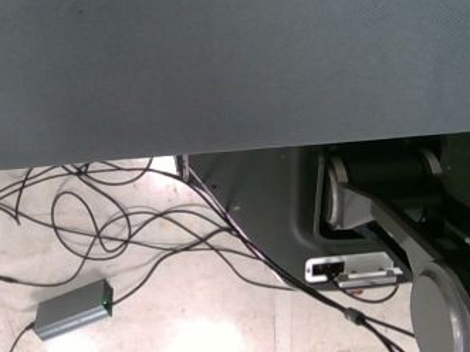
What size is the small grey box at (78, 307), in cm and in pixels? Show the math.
Real span: about 23.2 cm
Edges: (34, 324), (111, 295)
Span in the image = sqrt((111 - 34)^2 + (324 - 295)^2) = 82 px
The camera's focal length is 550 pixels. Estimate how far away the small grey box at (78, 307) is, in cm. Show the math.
Depth = focal length * real span / span in the image = 550 * 23.2 / 82 = 155.6 cm
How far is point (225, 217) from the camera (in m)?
0.980
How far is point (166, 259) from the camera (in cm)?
147.7
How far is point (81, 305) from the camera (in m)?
1.489
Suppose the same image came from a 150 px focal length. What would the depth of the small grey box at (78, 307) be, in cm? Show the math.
Depth = focal length * real span / span in the image = 150 * 23.2 / 82 = 42.4 cm
